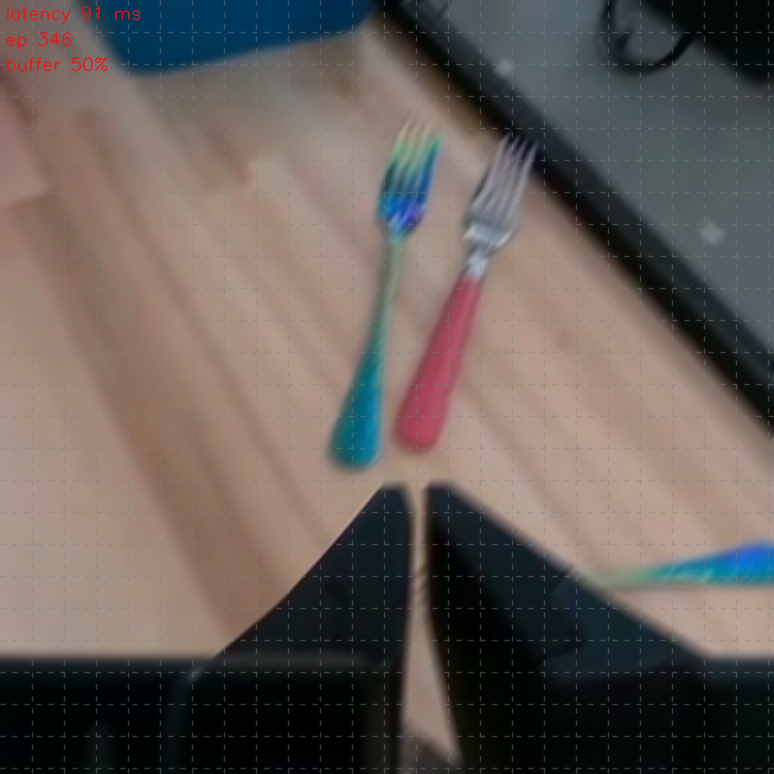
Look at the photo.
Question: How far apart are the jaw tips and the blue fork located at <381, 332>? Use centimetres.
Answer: I estimate 22.5 cm.

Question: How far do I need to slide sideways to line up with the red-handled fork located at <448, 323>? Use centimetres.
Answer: 3.3 cm to the right, more or less.

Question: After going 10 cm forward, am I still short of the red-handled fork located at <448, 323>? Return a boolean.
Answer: true

